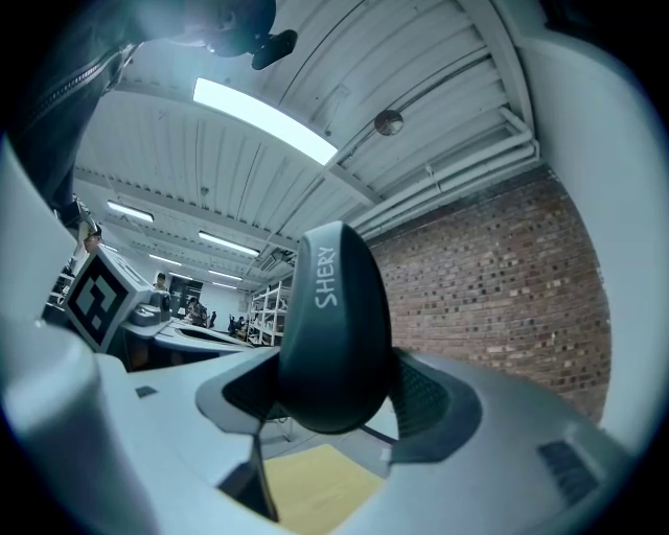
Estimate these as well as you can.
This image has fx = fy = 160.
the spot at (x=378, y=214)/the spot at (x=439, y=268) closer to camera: spot at (x=439, y=268)
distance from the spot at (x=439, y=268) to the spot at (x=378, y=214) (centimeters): 90
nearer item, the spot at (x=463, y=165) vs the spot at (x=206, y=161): spot at (x=463, y=165)
